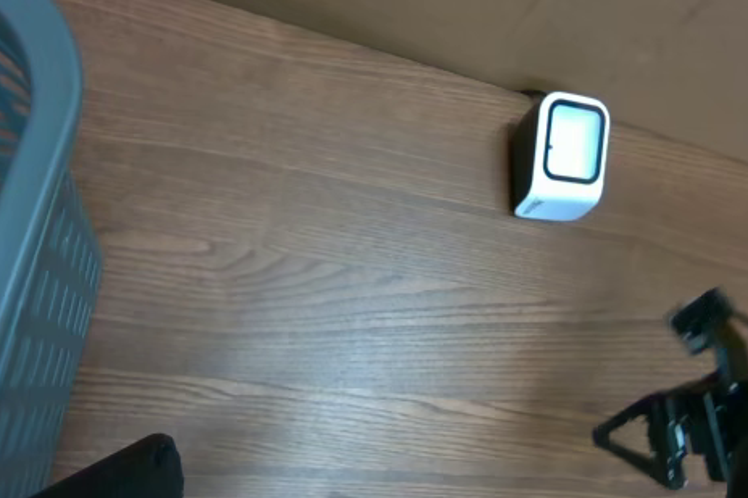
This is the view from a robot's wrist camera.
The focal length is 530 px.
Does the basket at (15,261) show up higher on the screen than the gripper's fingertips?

Yes.

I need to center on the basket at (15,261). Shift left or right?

Left.

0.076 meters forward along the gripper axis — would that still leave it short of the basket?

Yes.

